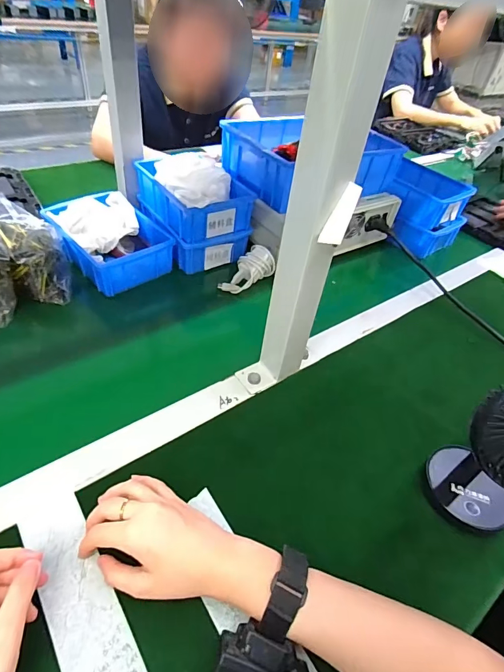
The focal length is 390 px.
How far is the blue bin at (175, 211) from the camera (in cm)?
68.1
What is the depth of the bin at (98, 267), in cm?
63.7
